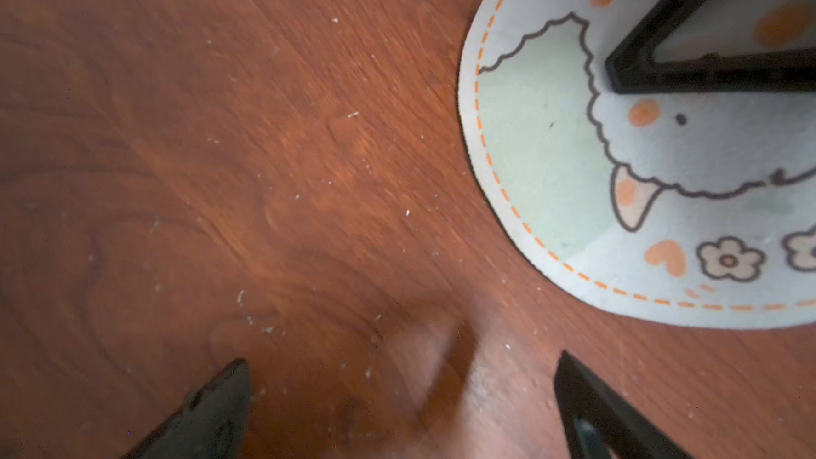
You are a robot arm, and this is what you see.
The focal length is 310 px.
The horizontal offset in the image from the tool tip to the cream cartoon coaster @ (676,204) is 9.6 centimetres right.
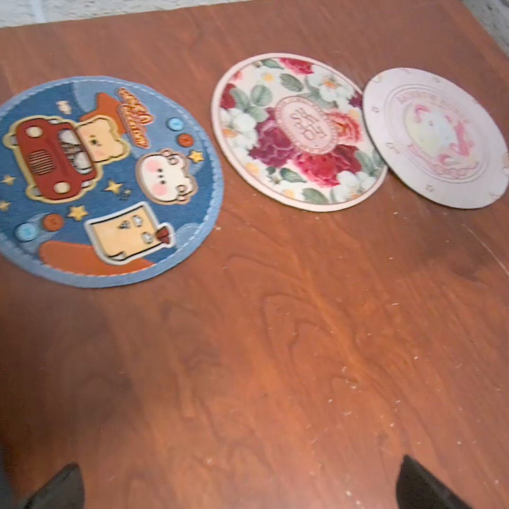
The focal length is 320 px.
The horizontal offset in the image from the tool tip to the floral coaster @ (289,129) is 4.4 centimetres right.
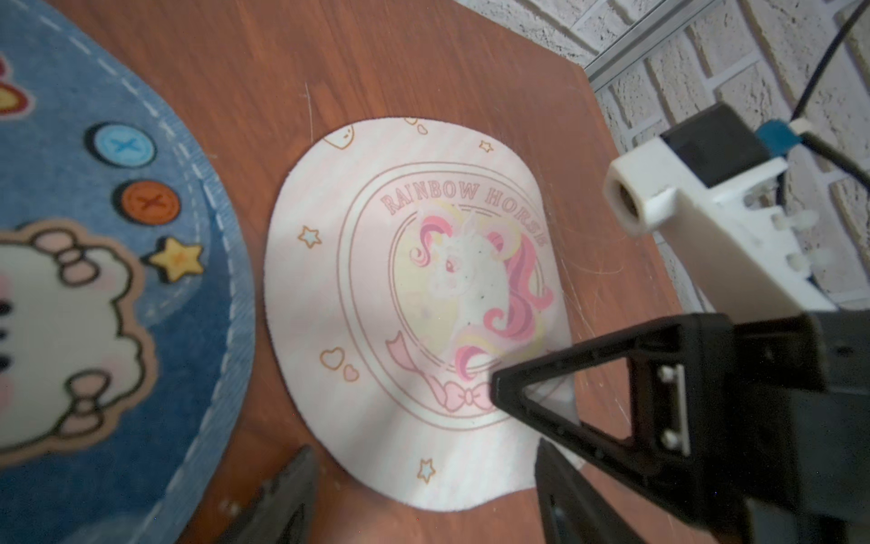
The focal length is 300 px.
The horizontal offset in the image from the tool tip to the pink unicorn coaster @ (415,291) is 0.6 centimetres left.
